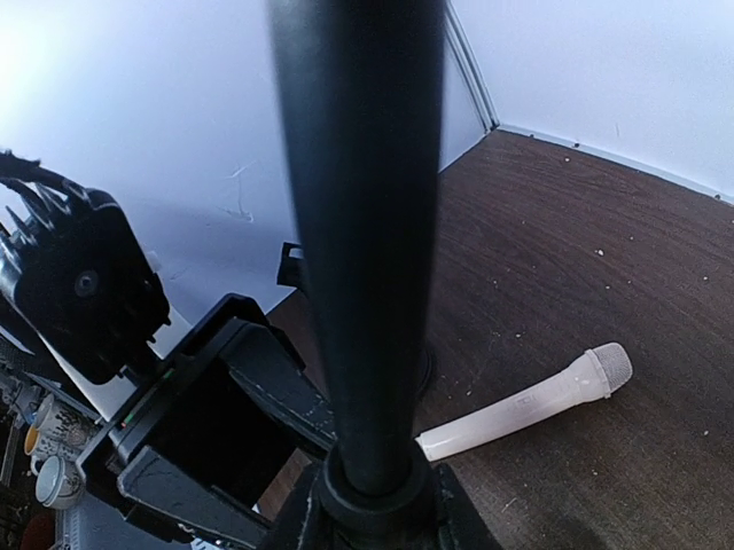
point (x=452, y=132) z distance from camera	748 mm
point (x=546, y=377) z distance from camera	363 mm
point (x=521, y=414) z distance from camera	326 mm
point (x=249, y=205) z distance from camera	622 mm
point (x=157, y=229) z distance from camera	561 mm
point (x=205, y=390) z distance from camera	126 mm
